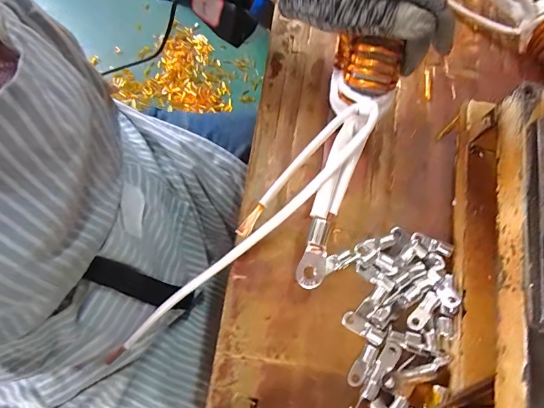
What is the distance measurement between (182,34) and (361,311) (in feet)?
3.767

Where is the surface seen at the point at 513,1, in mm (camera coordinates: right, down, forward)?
(245, -205, 374)

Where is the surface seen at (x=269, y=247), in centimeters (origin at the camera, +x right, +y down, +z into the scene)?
(-0.2, 3.5, 30.2)

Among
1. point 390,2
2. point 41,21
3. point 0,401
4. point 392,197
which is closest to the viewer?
point 41,21

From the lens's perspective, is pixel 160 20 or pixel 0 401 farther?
pixel 160 20

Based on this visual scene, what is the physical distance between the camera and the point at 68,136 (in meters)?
0.229

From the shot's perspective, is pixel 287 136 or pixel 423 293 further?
pixel 287 136

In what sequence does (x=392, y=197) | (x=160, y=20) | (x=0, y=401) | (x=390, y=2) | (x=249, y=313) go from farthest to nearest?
(x=160, y=20), (x=0, y=401), (x=392, y=197), (x=249, y=313), (x=390, y=2)

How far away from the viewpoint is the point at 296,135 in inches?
13.24

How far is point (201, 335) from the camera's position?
46.4cm

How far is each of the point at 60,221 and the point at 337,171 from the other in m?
0.194

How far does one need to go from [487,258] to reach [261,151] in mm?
206

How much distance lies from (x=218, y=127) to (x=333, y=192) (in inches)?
9.34

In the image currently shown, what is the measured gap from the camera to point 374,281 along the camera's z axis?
0.298 m

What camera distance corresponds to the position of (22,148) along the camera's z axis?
0.205 meters

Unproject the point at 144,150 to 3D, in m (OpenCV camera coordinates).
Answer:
(-0.147, -0.062, 0.426)

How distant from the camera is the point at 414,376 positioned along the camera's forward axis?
27.3cm

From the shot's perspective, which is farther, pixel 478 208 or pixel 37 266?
pixel 478 208

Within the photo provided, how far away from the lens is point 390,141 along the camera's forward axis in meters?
0.341

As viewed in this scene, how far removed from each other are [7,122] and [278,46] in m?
0.252

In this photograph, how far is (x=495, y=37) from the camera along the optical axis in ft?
1.244

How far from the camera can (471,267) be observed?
0.292 metres

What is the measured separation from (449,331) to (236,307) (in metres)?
0.165
